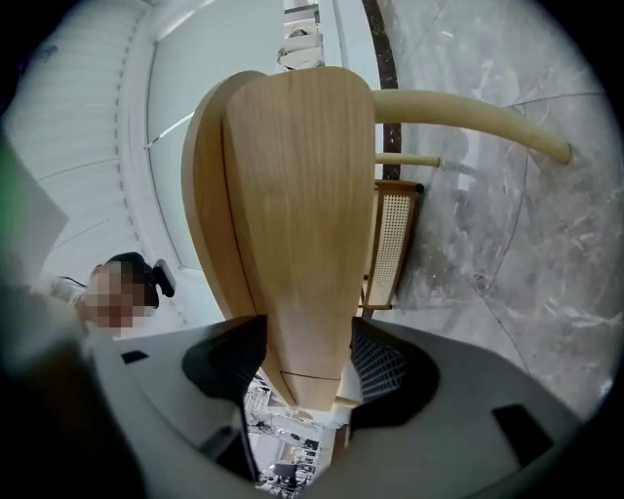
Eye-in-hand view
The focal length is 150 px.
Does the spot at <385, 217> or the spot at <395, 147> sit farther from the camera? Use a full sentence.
Comparing the spot at <385, 217> with the spot at <395, 147>, the object at greater depth is the spot at <395, 147>.
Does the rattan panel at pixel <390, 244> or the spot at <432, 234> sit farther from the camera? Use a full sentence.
Comparing the rattan panel at pixel <390, 244> with the spot at <432, 234>, the object at greater depth is the rattan panel at pixel <390, 244>.
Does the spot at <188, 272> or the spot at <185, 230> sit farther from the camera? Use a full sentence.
Comparing the spot at <188, 272> with the spot at <185, 230>, the object at greater depth is the spot at <188, 272>.
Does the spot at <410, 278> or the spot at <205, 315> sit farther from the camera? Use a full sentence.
Comparing the spot at <410, 278> with the spot at <205, 315>, the object at greater depth is the spot at <205, 315>.
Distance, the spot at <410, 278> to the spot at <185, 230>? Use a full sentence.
The spot at <410, 278> and the spot at <185, 230> sit about 2.058 m from each other.
